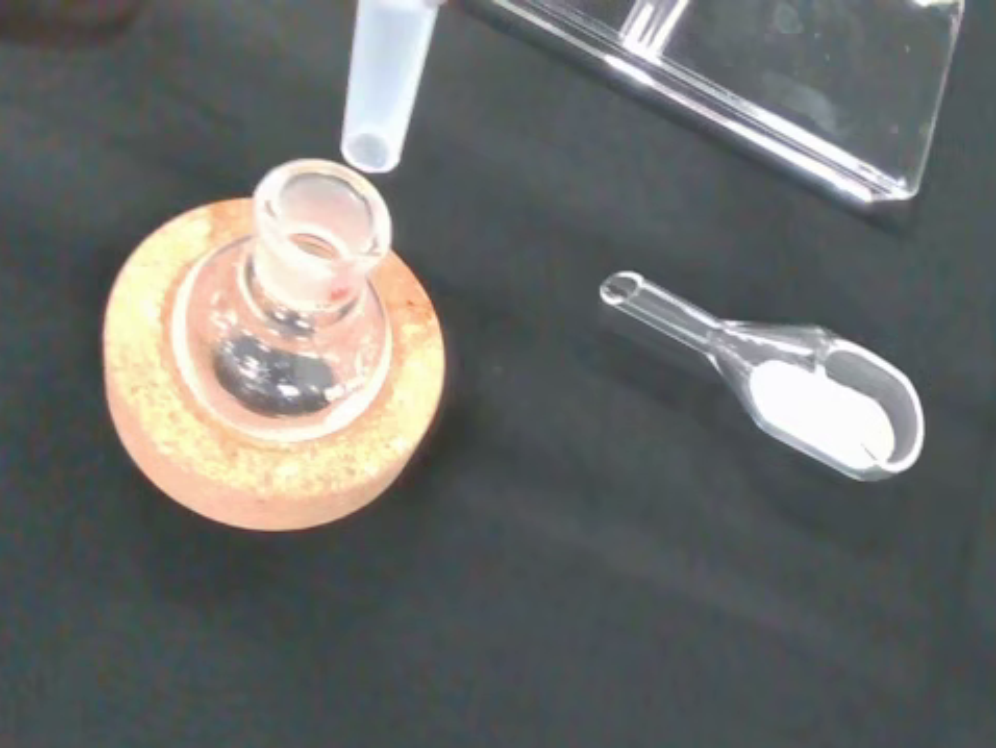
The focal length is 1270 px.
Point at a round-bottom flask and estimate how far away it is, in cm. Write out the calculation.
Pixel: (282, 332)
Edges: (176, 301), (380, 301)
Apparent span = 380 - 176 = 204 px
True span ≈ 4.7 cm
Distance = focal length * true span / apparent span = 1270 * 4.7 / 204 = 29.3 cm
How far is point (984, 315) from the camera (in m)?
0.434
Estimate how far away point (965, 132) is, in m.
0.456
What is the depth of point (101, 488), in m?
0.313
